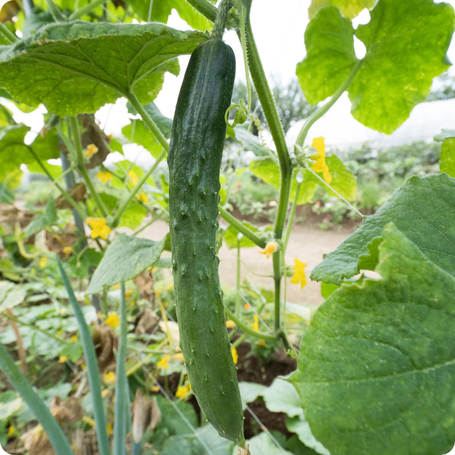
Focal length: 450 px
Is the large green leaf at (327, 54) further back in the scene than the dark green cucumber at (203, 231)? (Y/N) Y.
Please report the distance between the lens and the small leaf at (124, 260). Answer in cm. 30.8 cm.
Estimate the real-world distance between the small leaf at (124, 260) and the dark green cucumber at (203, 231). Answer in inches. 3.9 in.
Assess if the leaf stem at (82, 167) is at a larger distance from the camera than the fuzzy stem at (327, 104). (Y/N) Y.
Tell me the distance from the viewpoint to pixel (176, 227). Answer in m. 0.227 m.
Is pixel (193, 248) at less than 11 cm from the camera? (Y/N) N.
